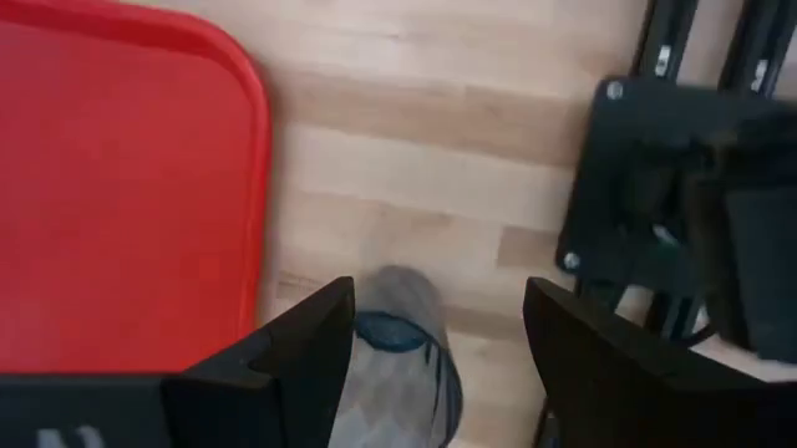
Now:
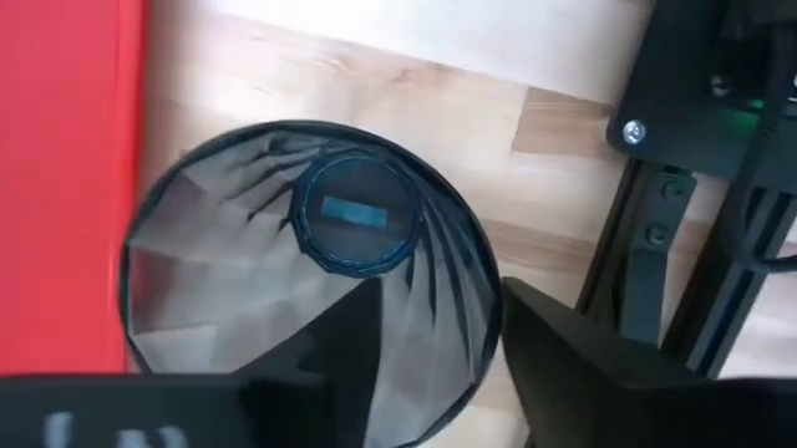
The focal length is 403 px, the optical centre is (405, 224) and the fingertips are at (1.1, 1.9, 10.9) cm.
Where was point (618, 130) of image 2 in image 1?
[561, 259]
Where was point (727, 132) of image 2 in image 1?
[639, 255]
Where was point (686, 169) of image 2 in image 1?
[615, 282]
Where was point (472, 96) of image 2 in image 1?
[467, 231]
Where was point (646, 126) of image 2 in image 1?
[579, 256]
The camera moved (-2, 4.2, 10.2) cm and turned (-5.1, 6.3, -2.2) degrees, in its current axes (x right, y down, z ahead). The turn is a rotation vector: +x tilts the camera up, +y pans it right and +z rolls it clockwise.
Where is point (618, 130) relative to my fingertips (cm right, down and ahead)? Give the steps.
Match in image 1: (561, 259)
Lens distortion: small
With the camera's turn undone = (561, 259) rotated by (5.1, -6.3, 2.2) degrees = (511, 227)
Disparity in x = 511 − 618 = -107 px
Pixels from centre = 511 − 405 = 106 px
Depth = (focal length × move right − pixels from centre × move ahead) ÷ disparity = (403 × (-2) − 106 × 10.2) ÷ (-107) = (-806 − 1081.2) ÷ (-107) = -1887.2 ÷ (-107) = 17.6 cm
Right of the camera = (x − centre x) × depth ÷ focal length = (618 − 405) × 17.6 ÷ 403 = 9.3 cm
Down from the camera = (y − centre y) × depth ÷ focal length = (130 − 224) × 17.6 ÷ 403 = -4.1 cm
From the fingertips = (right, down, depth) − fingertips = (9.3, -4.1, 17.6) − (1.1, 1.9, 10.9) = (8.2, -6.0, 6.7) cm
Would the fingertips close on that exact spot? no
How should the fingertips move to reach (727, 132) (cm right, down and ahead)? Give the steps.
Match in image 1: (639, 255)
Lens distortion: small
With the camera's turn undone = (639, 255) rotated by (5.1, -6.3, 2.2) degrees = (582, 226)
Disparity in x = 582 − 727 = -145 px
Pixels from centre = 582 − 405 = 177 px
Depth = (focal length × move right − pixels from centre × move ahead) ÷ disparity = (403 × (-2) − 177 × 10.2) ÷ (-145) = (-806 − 1805.4) ÷ (-145) = -2611.4 ÷ (-145) = 18.0 cm
Right of the camera ≈ 14.6 cm
Down from the camera ≈ -4.2 cm
From the fingertips = (right, down, depth) − fingertips = (14.6, -4.2, 18.0) − (1.1, 1.9, 10.9) = (13.5, -6.1, 7.1) cm
Would the fingertips close on that exact spot? no
